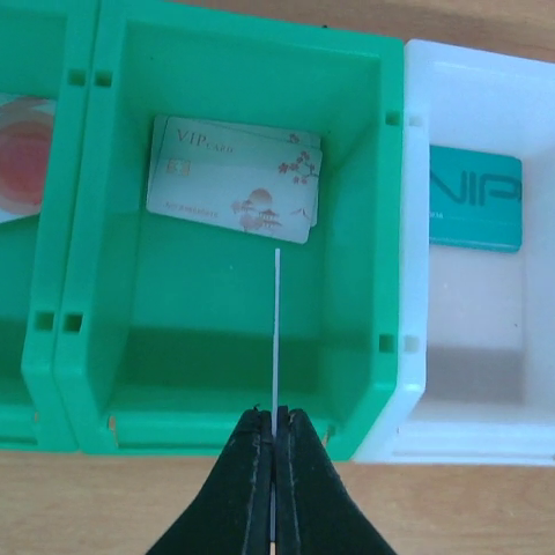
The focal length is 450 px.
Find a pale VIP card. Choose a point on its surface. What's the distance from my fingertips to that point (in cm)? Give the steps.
Where the fingertips would meet: at (274, 434), depth ≈ 9.5 cm
Pale VIP card: at (220, 176), depth ≈ 24.1 cm
Forward = object depth − fingertip depth = 24.1 − 9.5 = 14.6 cm
Right of the fingertips ≈ -2.8 cm
Down from the fingertips ≈ -8.6 cm
Straight-line distance = √(forward² + right² + down²) = √(14.6² + (-2.8)² + (-8.6)²) = 17.2 cm
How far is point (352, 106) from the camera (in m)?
0.209
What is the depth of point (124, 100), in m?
0.174
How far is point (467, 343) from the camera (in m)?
0.254
